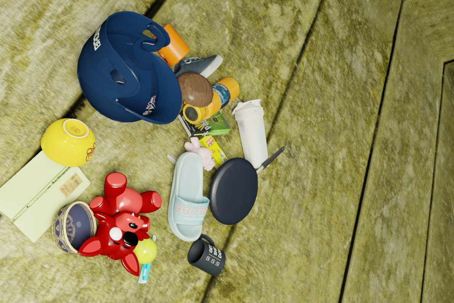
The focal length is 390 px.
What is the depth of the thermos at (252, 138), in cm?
124.7
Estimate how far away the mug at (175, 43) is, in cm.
113.4
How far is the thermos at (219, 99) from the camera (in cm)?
115.2
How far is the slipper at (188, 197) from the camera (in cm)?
103.3
